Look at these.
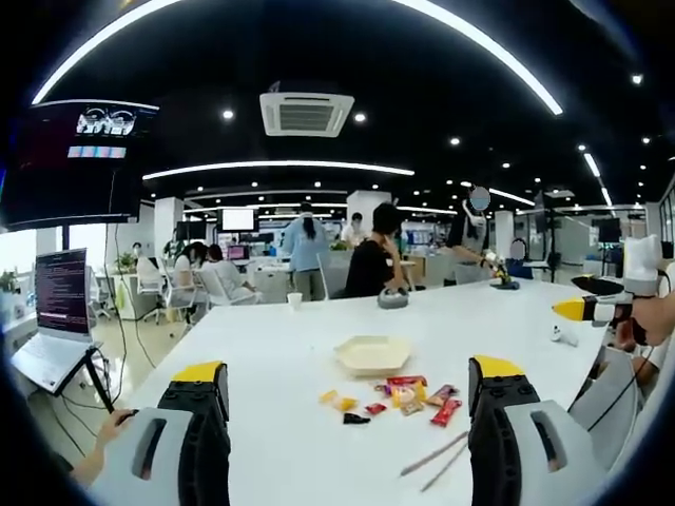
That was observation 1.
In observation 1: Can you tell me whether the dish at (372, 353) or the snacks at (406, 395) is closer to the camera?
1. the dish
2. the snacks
2
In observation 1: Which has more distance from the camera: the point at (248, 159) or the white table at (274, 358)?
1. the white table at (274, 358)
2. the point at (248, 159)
2
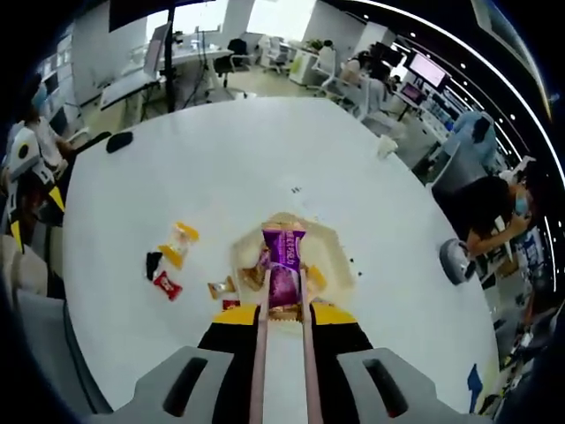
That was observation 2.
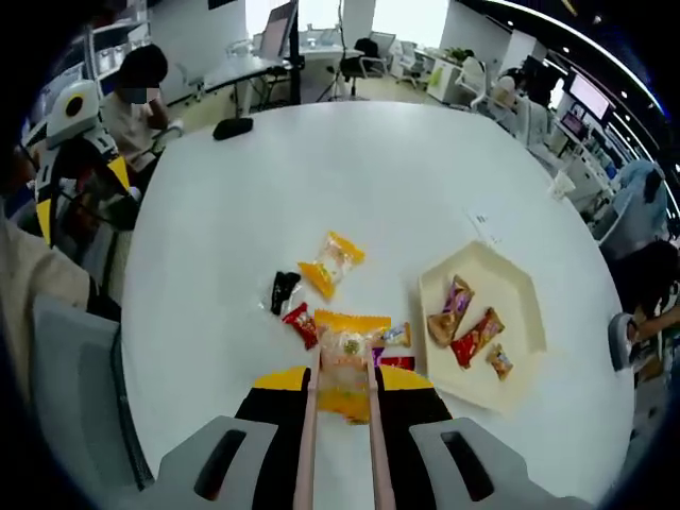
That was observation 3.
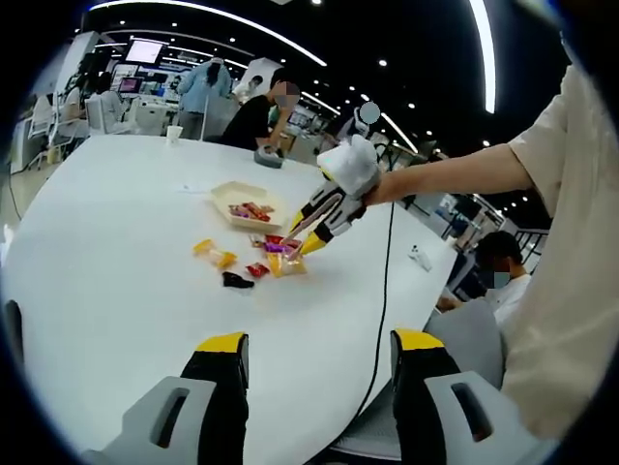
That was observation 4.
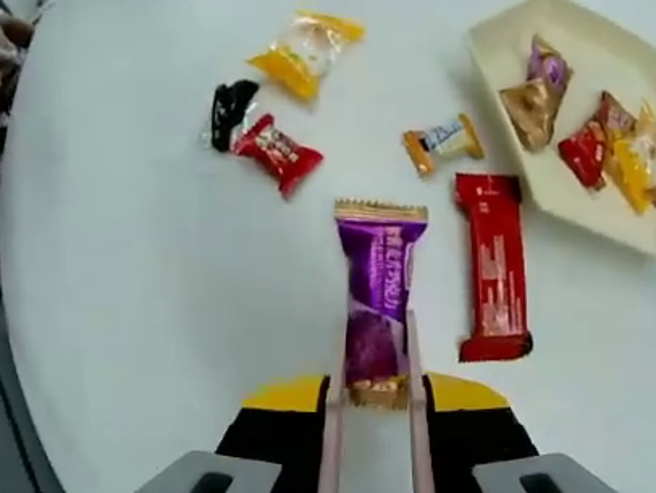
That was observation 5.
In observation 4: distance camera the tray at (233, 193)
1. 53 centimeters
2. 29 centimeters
1
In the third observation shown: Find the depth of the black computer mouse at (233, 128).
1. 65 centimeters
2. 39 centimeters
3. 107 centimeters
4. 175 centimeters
2
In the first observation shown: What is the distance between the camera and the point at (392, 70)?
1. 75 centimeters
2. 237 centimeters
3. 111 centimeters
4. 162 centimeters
4
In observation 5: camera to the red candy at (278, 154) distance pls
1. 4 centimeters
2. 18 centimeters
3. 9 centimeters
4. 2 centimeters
2
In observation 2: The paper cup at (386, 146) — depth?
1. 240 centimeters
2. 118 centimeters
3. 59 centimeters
3
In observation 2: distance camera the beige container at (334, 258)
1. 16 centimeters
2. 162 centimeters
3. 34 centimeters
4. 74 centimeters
3
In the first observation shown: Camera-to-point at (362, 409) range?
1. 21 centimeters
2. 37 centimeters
2
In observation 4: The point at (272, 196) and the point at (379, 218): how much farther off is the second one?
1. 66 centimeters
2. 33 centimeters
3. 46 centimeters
3
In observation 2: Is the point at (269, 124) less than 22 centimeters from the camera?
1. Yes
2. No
2
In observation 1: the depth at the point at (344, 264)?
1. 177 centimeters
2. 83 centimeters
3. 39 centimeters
1
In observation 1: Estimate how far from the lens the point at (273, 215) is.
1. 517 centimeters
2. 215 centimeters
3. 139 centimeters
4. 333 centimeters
1
